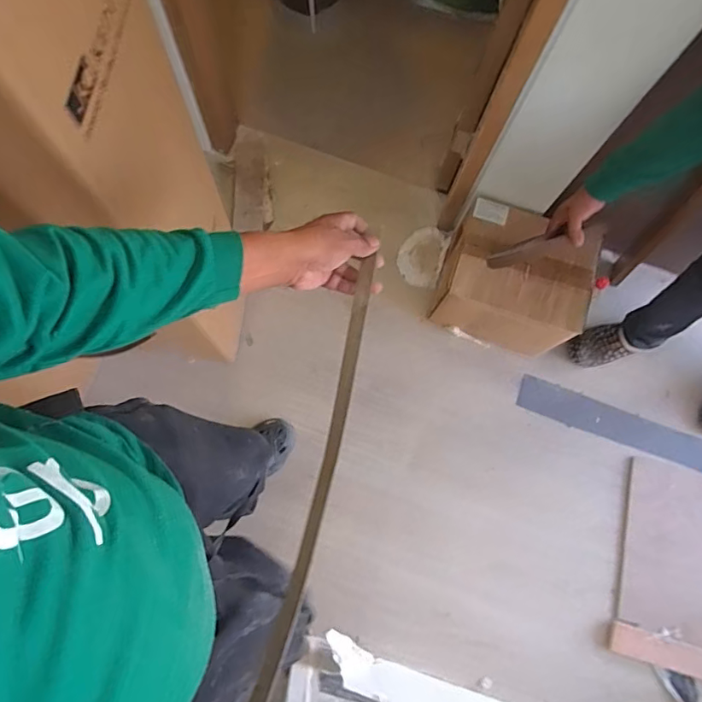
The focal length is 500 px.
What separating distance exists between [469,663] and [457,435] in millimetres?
563

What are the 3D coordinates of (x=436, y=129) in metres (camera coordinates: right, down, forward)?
(0.278, -0.717, 1.631)

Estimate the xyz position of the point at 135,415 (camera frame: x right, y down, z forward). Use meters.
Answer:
(-0.254, 0.076, 0.594)

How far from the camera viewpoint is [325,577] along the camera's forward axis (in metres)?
1.310

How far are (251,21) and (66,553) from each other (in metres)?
1.737

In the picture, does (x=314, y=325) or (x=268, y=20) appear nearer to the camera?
(x=314, y=325)

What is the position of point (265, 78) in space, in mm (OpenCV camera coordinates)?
(-277, -881, 1627)

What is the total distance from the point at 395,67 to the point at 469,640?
5.580 feet

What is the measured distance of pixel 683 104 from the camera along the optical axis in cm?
77.3

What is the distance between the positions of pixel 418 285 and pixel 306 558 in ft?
3.367

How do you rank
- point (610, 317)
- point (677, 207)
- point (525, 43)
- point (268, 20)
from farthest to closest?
point (268, 20)
point (610, 317)
point (677, 207)
point (525, 43)

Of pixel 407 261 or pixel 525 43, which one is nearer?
pixel 525 43

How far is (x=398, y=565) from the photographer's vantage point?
132.6 centimetres

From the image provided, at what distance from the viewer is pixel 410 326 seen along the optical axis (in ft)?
4.788

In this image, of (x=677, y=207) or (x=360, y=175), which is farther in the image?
(x=360, y=175)

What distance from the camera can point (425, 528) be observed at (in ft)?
4.458

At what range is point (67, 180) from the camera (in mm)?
532

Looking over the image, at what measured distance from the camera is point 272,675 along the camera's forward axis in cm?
50.6

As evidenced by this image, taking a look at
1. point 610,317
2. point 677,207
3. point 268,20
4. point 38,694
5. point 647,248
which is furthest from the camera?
point 268,20

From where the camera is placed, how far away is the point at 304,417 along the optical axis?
4.546 feet

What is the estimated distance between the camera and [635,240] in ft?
4.230

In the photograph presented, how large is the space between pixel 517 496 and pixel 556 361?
1.295 feet

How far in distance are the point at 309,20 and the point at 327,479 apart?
157.6cm
